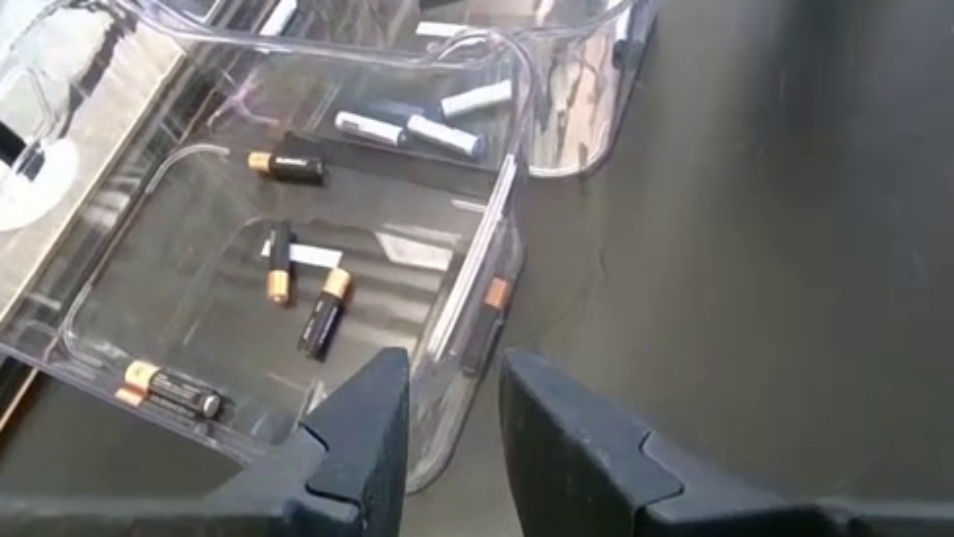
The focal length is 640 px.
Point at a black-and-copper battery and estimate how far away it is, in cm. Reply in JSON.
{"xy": [328, 306], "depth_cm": 30.5}
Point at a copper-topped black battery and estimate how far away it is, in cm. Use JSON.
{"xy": [302, 169], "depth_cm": 34.7}
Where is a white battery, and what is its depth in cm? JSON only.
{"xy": [455, 108], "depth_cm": 34.3}
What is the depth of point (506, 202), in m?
0.200
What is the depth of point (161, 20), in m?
0.316
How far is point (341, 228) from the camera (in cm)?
33.4
